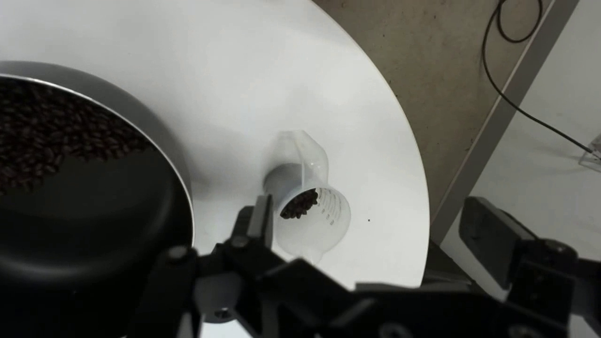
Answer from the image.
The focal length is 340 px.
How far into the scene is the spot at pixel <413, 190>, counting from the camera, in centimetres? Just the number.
48.7

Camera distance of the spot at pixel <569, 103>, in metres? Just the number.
1.163

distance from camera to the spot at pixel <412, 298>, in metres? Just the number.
0.094

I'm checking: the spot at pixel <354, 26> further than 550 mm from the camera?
Yes.

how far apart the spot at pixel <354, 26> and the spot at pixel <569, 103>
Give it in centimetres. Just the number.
77.2

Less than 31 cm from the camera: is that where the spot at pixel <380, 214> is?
No.

